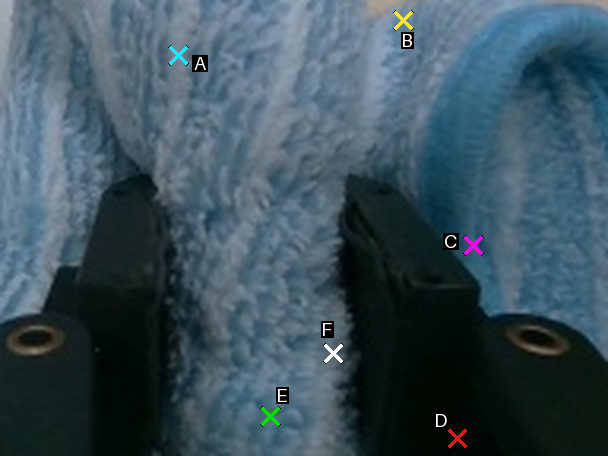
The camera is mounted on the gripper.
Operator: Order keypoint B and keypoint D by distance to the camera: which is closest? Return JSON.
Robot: {"value": "keypoint D"}
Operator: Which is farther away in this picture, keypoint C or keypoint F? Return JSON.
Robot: {"value": "keypoint C"}
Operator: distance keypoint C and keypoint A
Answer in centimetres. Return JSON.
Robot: {"value_cm": 5.0}
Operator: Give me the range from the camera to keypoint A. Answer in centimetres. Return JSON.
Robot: {"value_cm": 8.7}
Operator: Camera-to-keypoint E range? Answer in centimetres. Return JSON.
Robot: {"value_cm": 7.9}
